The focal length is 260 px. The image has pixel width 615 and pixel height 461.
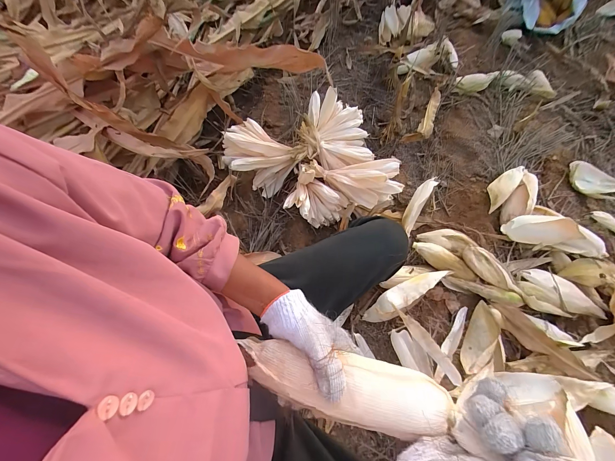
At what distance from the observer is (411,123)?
3.662 feet

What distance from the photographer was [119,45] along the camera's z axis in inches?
24.85

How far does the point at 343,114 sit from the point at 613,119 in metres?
1.309

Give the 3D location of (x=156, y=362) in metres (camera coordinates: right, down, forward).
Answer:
(-0.111, 0.097, 0.190)

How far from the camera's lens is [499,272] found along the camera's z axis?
72.1cm

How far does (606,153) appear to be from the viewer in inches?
43.52

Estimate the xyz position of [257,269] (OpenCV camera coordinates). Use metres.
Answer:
(-0.066, 0.052, 0.344)

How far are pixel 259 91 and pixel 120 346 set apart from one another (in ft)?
4.636

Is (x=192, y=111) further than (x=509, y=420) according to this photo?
Yes

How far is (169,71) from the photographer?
2.786 ft

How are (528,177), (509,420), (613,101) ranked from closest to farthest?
(509,420)
(528,177)
(613,101)

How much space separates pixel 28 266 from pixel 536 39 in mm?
2298

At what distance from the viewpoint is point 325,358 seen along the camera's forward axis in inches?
10.07

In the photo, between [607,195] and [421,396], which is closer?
[421,396]

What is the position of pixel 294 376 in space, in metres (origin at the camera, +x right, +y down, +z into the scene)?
(-0.013, 0.150, 0.265)

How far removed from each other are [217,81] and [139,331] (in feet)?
3.694

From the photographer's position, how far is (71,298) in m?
0.157

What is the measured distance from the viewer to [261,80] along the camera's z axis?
1.394 metres

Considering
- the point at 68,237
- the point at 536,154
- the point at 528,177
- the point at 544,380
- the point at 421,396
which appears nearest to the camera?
the point at 68,237

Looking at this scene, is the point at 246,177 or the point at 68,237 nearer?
the point at 68,237

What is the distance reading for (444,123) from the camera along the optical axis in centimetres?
108.0

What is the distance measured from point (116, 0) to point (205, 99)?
0.740 metres

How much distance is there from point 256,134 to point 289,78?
0.614 m
